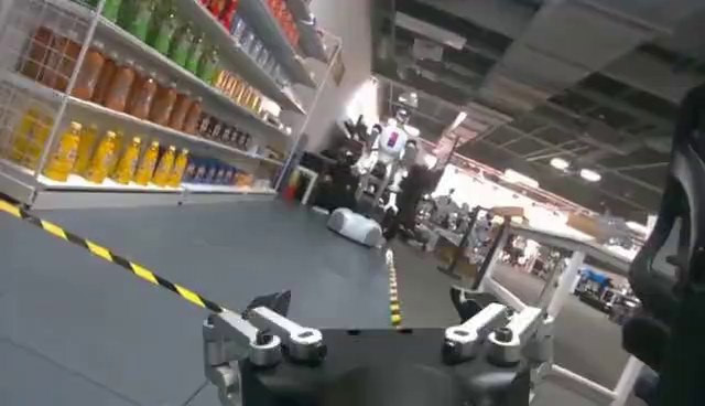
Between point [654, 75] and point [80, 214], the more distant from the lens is point [654, 75].
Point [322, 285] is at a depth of 2.01 m.
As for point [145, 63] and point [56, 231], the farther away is point [145, 63].
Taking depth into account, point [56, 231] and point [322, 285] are 1.19 m apart.
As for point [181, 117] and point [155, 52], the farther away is point [181, 117].
